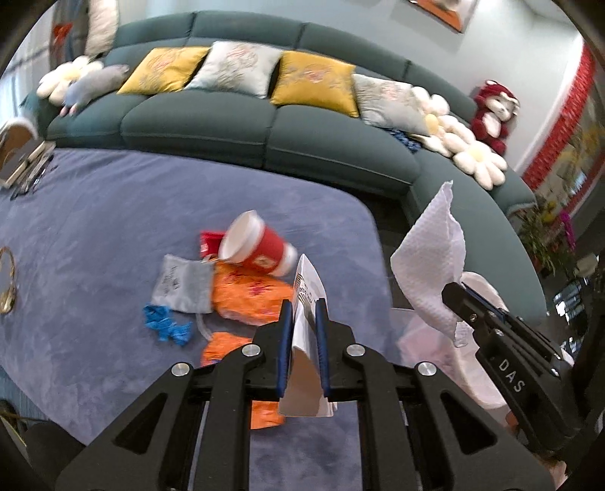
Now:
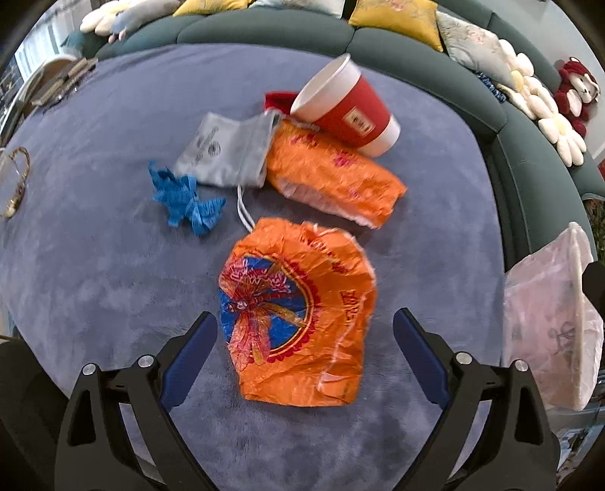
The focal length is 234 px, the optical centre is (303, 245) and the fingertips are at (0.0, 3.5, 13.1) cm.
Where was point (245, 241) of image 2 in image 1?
[209, 349]
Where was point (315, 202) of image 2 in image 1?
[243, 320]
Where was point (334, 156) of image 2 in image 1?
[251, 288]
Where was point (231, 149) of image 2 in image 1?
[187, 284]
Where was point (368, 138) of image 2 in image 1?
[272, 269]
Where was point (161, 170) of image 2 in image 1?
[148, 306]
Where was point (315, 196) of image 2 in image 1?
[242, 317]
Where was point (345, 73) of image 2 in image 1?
[253, 234]
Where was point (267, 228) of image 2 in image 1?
[220, 339]
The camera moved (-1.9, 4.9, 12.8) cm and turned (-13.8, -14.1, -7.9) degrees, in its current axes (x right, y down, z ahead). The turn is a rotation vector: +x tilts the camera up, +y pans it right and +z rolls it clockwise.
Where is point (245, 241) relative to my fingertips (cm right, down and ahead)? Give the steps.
Same point in image 1: (209, 349)
Lens distortion: too large to triangulate
Estimated depth ≈ 14.0 cm
Right of the camera = (x - centre x) × depth / focal length = (245 - 303) × 14.0 / 234 = -3.5 cm
Down from the camera = (y - centre y) × depth / focal length = (241 - 245) × 14.0 / 234 = -0.2 cm
From the fingertips = (right, down, depth) - fingertips = (-3.5, -0.2, 14.0) - (0.0, 3.5, 13.1) = (-3.5, -3.7, 0.9) cm
Is that point where the fingertips would close? no
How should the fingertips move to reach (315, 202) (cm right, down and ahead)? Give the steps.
Same point in image 1: (243, 320)
Lens distortion: too large to triangulate
Estimated depth ≈ 16.7 cm
Right of the camera = (x - centre x) × depth / focal length = (315 - 303) × 16.7 / 234 = 0.9 cm
Down from the camera = (y - centre y) × depth / focal length = (202 - 245) × 16.7 / 234 = -3.1 cm
From the fingertips = (right, down, depth) - fingertips = (0.9, -3.1, 16.7) - (0.0, 3.5, 13.1) = (0.9, -6.6, 3.6) cm
Is that point where the fingertips would close? no
